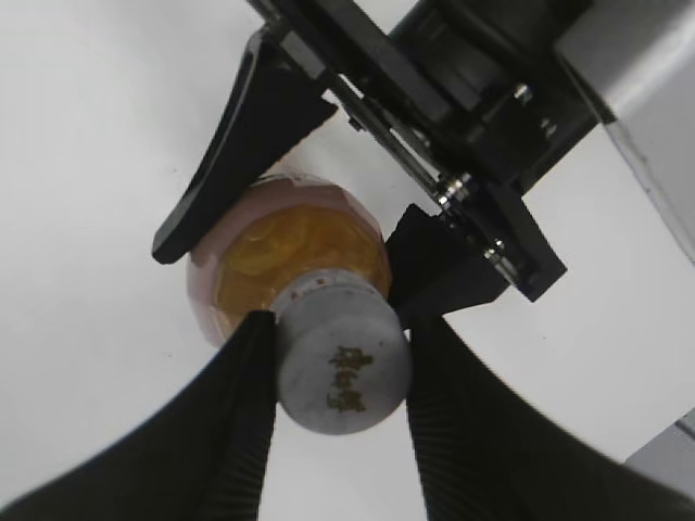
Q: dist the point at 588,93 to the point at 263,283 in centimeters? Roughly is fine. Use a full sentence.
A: The direct distance between the point at 588,93 and the point at 263,283 works out to 9 centimeters.
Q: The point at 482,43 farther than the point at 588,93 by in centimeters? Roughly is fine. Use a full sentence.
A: Taking the point at 588,93 as the reference, the point at 482,43 is farther away by 4 centimeters.
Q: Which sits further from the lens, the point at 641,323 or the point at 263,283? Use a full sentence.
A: Comparing the point at 263,283 with the point at 641,323, the object at greater depth is the point at 641,323.
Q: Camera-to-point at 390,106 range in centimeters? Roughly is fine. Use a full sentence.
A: Looking through the camera, the point at 390,106 is about 16 centimeters away.
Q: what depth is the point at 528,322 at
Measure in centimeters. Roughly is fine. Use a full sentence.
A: Seen from the camera, the point at 528,322 lies at a depth of 41 centimeters.
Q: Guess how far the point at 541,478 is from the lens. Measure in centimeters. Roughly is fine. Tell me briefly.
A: The point at 541,478 is at a depth of 6 centimeters.
